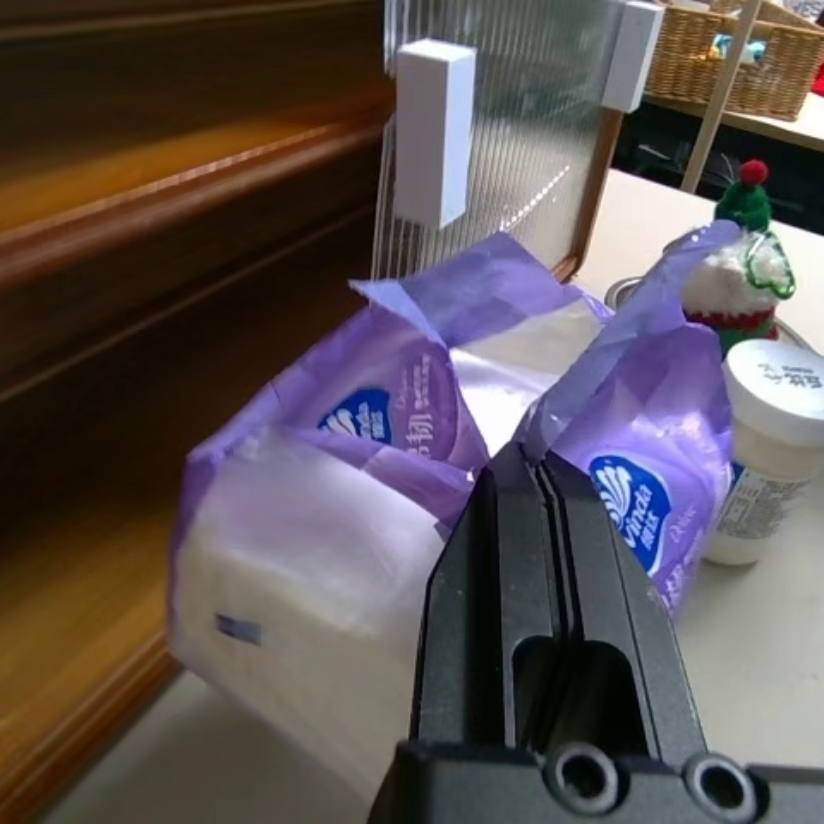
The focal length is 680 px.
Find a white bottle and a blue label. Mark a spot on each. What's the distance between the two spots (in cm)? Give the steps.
White bottle: at (795, 402), depth ≈ 28.1 cm
Blue label: at (636, 496), depth ≈ 13.0 cm
Difference in the image plane ≈ 10.4 cm
Depth difference = 28.1 - 13.0 = 15.1 cm
Distance = √(difference in the image plane² + depth difference²) = √(10.4² + 15.1²) = 18.3 cm
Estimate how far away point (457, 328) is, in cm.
14.7
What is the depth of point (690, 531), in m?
0.134
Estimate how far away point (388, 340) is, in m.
0.134
